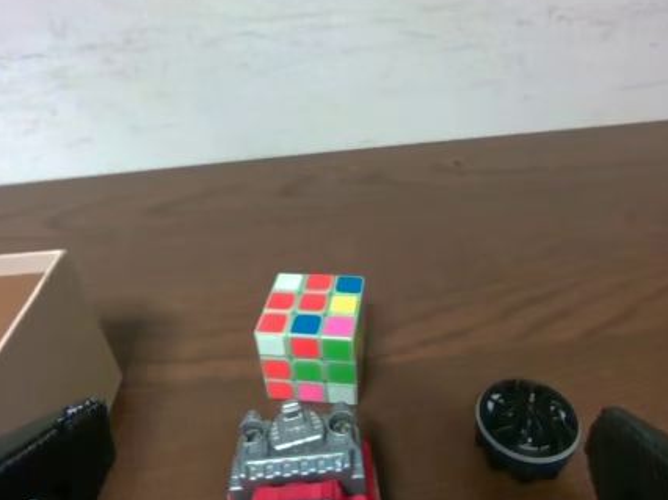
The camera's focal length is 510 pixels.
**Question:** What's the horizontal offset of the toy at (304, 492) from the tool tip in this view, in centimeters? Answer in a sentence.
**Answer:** The horizontal offset in the image from the tool tip to the toy at (304, 492) is 1.5 cm left.

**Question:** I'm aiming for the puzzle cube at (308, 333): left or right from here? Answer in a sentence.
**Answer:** To center on the puzzle cube at (308, 333), the arm must translate left.

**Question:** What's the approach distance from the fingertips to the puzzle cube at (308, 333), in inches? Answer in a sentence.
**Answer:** The gripper's remaining advance to be level with the puzzle cube at (308, 333) is 6.3 in.

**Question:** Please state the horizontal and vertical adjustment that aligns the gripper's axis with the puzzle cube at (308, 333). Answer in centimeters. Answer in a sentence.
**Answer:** To line the gripper up with the puzzle cube at (308, 333) in its own frame, it should move 2.0 cm left and 7.9 cm down.

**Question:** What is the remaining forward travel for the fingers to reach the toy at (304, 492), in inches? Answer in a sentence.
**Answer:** The approach-axis offset between the TCP and the toy at (304, 492) is 2.5 in.

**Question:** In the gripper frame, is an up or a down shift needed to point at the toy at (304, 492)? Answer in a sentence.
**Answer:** For pointing at the toy at (304, 492), the required vertical shift in the gripper's own frame is down.

